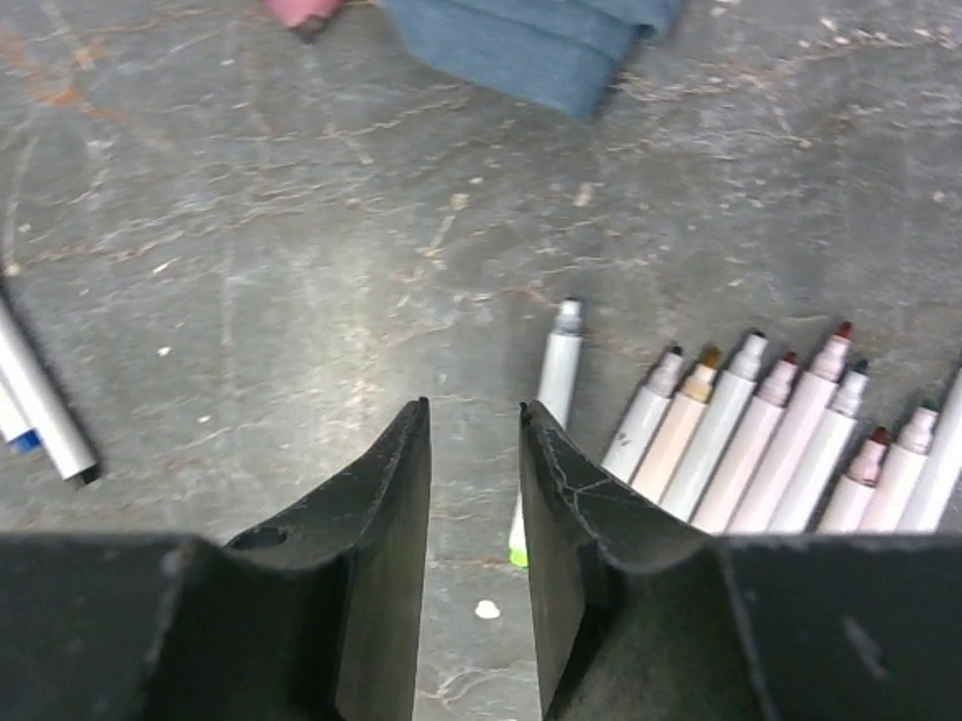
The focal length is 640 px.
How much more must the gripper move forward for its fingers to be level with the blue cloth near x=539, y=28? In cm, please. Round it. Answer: 8
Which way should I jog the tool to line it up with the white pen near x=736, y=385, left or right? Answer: right
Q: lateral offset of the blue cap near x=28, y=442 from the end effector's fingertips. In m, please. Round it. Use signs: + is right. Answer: -0.15
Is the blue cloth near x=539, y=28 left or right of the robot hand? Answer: right
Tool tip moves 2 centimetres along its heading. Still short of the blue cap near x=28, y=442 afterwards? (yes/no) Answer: yes
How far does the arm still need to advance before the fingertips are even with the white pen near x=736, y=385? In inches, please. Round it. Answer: 1
